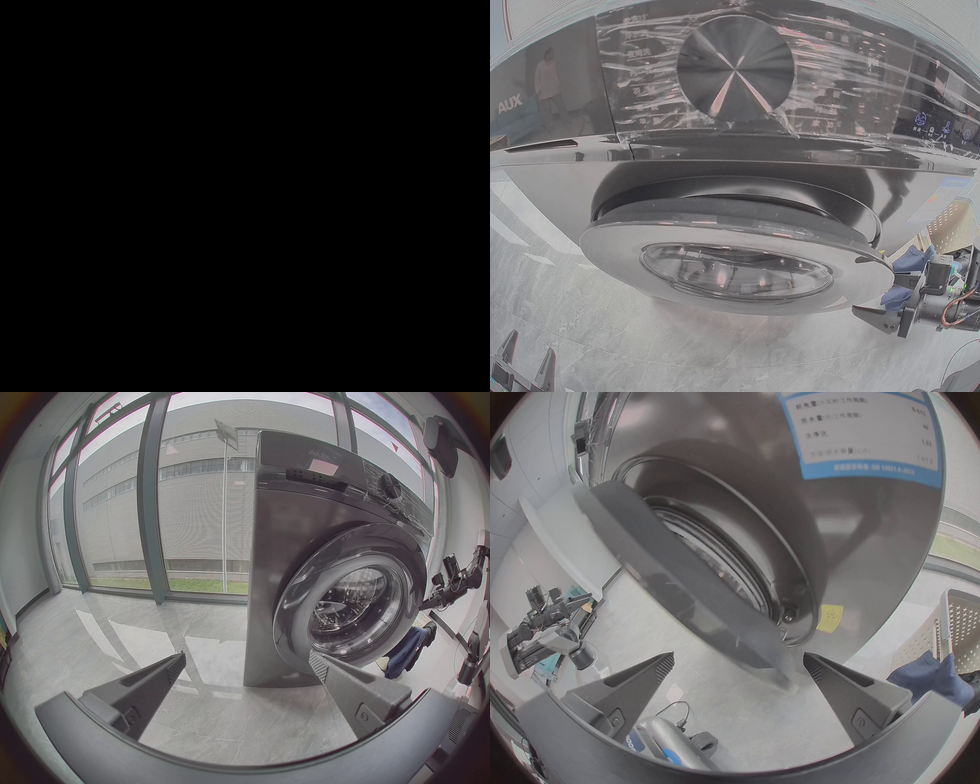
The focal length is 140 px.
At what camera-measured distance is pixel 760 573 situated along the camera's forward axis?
0.126m

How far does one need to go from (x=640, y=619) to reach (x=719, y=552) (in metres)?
1.399

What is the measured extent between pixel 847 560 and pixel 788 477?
53 mm

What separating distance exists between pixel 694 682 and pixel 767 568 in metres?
0.727

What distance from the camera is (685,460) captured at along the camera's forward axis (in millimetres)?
65

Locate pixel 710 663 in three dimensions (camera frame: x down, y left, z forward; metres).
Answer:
(0.378, 0.124, 0.647)

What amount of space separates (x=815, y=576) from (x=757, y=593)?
0.079 meters

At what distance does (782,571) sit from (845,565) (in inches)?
1.81

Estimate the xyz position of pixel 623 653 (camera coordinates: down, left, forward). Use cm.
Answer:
(55.7, 93.4, 91.9)

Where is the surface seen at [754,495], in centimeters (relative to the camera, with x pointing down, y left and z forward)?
(-4.9, -1.0, 6.6)

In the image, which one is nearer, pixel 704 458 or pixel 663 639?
pixel 704 458

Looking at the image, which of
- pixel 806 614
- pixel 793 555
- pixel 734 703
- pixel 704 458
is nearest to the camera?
pixel 704 458

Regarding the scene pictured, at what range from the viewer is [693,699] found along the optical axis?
0.543 meters

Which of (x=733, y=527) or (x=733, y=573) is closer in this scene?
(x=733, y=527)

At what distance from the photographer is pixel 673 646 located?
2.662 feet

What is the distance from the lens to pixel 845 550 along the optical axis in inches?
2.39

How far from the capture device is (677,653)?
0.762 metres

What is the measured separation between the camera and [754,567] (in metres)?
0.124

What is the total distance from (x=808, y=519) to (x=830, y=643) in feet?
0.503

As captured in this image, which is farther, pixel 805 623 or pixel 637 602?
pixel 637 602

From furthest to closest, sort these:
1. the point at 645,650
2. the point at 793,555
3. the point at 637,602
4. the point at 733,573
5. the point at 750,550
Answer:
the point at 637,602 → the point at 645,650 → the point at 733,573 → the point at 750,550 → the point at 793,555

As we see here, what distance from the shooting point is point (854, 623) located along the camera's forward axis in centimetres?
9.5

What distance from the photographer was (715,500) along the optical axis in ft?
0.277
